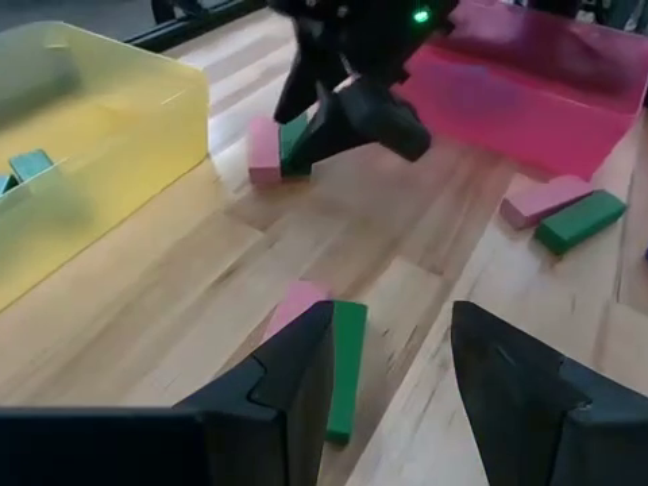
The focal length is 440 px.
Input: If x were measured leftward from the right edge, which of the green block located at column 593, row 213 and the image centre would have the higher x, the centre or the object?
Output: the centre
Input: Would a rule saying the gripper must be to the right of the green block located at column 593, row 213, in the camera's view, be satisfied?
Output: no
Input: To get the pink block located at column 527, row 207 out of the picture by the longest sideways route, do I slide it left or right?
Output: left
